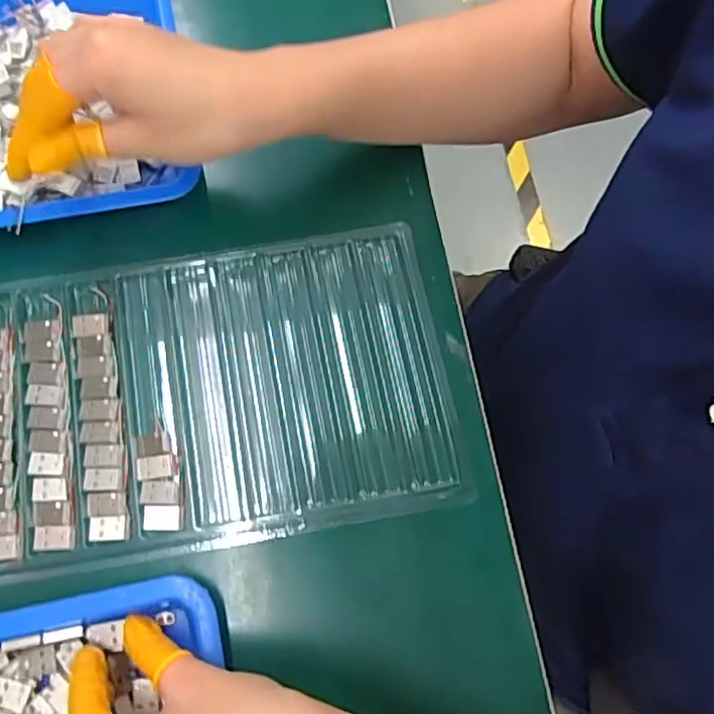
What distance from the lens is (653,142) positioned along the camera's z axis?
258 millimetres

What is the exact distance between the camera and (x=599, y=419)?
258mm

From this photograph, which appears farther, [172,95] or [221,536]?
[221,536]

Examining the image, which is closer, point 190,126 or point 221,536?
point 190,126

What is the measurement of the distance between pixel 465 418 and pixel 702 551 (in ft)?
0.442

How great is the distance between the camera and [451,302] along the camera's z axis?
1.181 feet

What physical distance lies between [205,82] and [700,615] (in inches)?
11.41

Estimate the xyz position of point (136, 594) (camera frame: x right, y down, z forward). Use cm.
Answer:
(-10.3, 11.1, 26.6)

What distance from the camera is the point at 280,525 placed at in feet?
1.003

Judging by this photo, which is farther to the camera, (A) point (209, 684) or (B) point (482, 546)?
(B) point (482, 546)

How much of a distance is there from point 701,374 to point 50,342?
30.0 cm

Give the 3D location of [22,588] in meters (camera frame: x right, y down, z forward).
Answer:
(-0.171, 0.119, 0.285)

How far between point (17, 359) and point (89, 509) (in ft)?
0.305

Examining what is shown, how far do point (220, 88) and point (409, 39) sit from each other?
0.391 feet

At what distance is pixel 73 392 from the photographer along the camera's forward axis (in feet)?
1.006

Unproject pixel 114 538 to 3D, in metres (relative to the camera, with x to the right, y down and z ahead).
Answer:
(-0.124, 0.092, 0.288)

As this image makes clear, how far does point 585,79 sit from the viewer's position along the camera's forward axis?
1.209 feet

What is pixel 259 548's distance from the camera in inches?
11.94

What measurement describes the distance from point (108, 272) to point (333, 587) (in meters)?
0.216

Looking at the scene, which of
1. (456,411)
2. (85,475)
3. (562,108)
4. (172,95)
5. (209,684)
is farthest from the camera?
(562,108)

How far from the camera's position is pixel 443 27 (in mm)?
336

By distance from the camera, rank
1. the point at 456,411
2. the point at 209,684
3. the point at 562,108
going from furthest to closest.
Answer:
the point at 562,108 → the point at 456,411 → the point at 209,684

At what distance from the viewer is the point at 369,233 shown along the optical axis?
355mm
